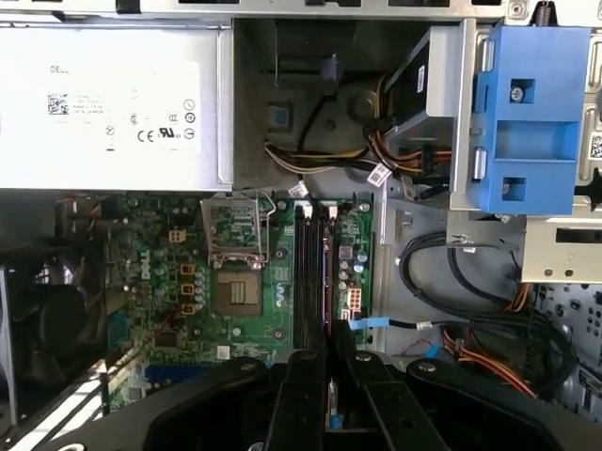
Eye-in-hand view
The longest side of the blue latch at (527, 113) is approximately 0.081 meters.
